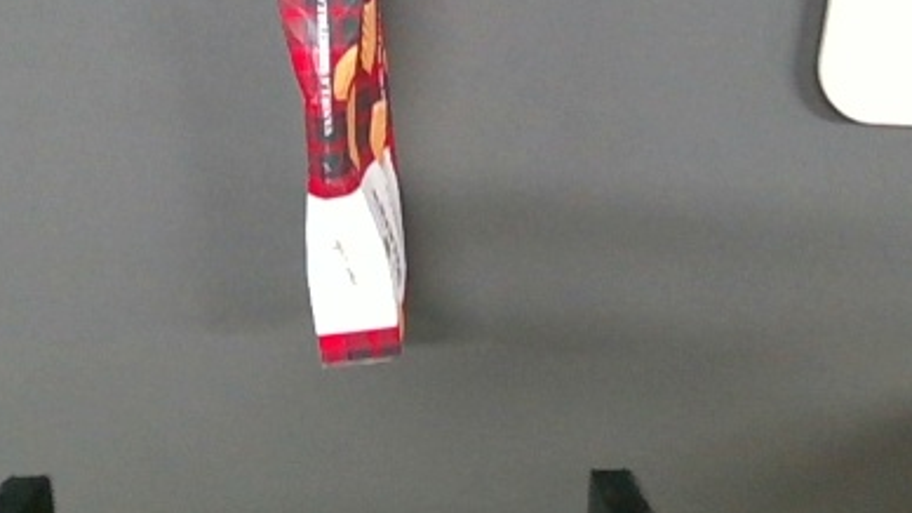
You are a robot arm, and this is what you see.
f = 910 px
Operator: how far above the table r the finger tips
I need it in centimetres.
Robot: approximately 38.6 centimetres
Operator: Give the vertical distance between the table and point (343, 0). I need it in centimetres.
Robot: approximately 10.8 centimetres
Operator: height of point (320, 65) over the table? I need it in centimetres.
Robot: approximately 11.4 centimetres
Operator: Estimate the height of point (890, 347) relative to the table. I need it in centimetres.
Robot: approximately 0.0 centimetres
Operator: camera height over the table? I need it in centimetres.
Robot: approximately 53.1 centimetres
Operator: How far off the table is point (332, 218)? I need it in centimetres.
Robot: approximately 11.1 centimetres
